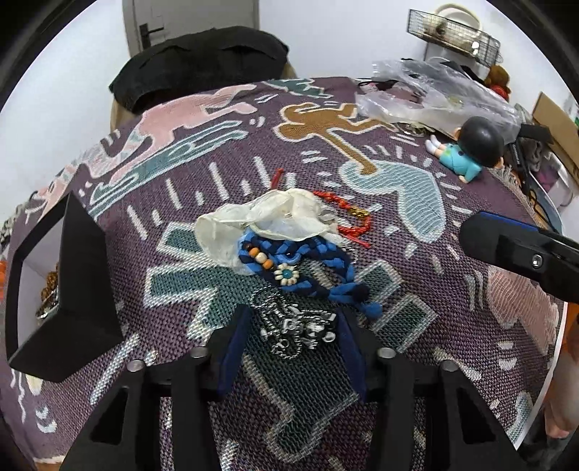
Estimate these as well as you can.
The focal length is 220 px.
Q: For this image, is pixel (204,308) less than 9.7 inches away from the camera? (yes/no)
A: Yes
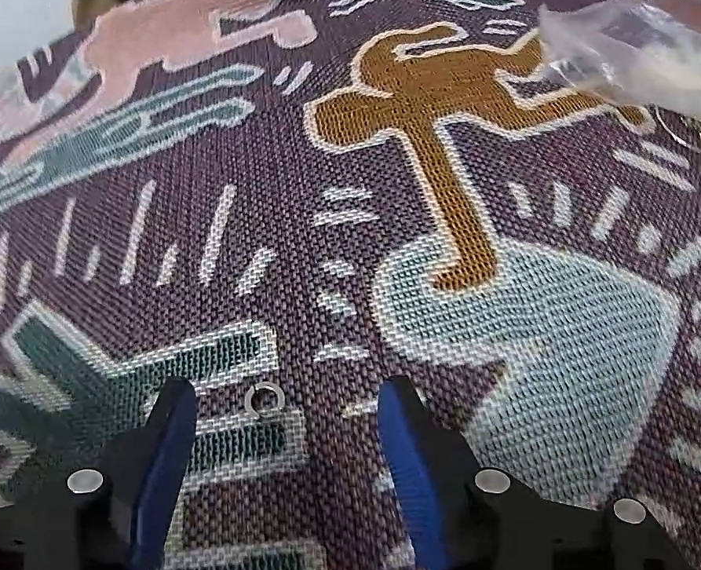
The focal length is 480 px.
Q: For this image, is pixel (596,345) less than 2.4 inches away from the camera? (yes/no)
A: No
